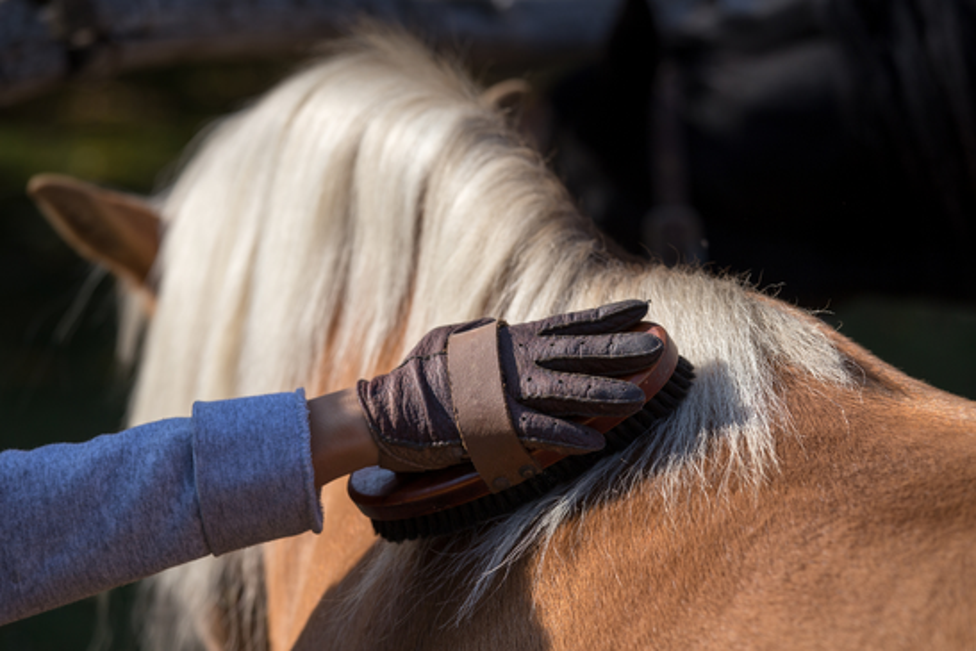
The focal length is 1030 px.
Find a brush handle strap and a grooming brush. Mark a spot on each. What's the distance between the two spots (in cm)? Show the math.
Brush handle strap: at (486, 409), depth ≈ 54.5 cm
Grooming brush: at (477, 498), depth ≈ 58.8 cm
Difference across the image ≈ 5.4 cm
Depth difference = 58.8 − 54.5 = 4.3 cm
Total distance = √(difference across the image² + depth difference²) = √(5.4² + 4.3²) = 6.9 cm
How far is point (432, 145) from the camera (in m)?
0.74
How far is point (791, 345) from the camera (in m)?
0.61
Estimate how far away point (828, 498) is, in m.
0.52
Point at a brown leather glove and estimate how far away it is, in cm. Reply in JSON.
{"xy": [529, 379], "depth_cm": 54.9}
